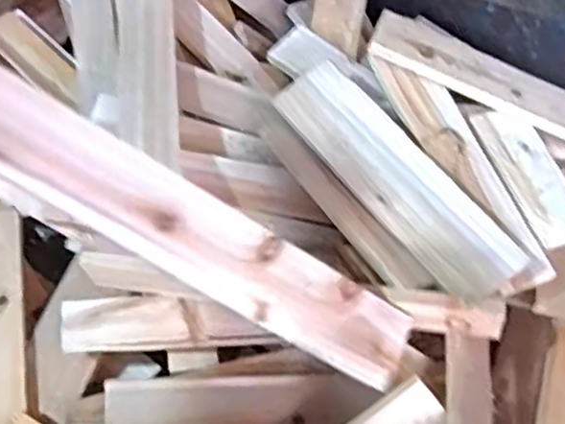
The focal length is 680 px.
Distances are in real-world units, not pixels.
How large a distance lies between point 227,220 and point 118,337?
0.243 meters

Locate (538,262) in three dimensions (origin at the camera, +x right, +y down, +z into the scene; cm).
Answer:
(23.5, 4.6, 63.0)

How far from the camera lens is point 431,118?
0.707 meters

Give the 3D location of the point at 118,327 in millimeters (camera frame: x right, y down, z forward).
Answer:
(-163, 115, 679)

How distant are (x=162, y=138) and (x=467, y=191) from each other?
1.014 feet

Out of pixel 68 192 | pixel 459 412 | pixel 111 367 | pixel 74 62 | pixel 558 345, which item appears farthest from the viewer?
pixel 74 62

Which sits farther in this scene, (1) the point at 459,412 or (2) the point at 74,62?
(2) the point at 74,62

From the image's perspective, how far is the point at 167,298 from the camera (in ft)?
2.225

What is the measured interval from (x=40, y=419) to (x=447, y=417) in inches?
15.10

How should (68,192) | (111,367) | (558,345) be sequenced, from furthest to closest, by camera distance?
1. (111,367)
2. (558,345)
3. (68,192)

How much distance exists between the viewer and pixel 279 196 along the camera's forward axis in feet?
2.327

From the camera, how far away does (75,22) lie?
0.846 m

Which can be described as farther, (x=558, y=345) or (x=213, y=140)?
(x=213, y=140)

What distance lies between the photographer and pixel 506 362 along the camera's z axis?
2.320ft

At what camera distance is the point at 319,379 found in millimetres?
668

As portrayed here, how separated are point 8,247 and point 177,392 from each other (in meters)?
0.255

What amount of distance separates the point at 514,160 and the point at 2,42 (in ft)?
2.167

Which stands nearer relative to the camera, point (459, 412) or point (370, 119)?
point (459, 412)

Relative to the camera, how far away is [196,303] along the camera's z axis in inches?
26.58

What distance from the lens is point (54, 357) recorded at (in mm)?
705

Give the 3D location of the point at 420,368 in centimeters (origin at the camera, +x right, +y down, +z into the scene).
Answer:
(12.5, 14.2, 62.1)

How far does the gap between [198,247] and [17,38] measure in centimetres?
56.0

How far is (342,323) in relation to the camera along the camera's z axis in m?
0.560
